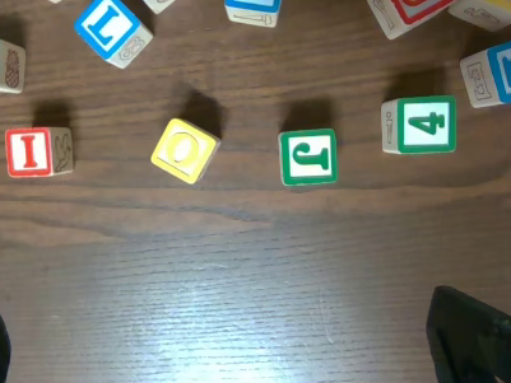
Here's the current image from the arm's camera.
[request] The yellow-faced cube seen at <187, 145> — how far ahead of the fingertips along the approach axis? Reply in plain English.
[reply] 6.1in in the pointing direction.
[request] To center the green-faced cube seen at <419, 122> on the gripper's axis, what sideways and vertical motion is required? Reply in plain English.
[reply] I'd say 4.5in right and 0.4in up.
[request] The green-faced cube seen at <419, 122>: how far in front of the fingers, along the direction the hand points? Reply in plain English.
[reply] Close to 5.7in.
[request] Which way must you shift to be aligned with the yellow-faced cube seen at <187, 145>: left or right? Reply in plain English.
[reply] Confirmed: left.
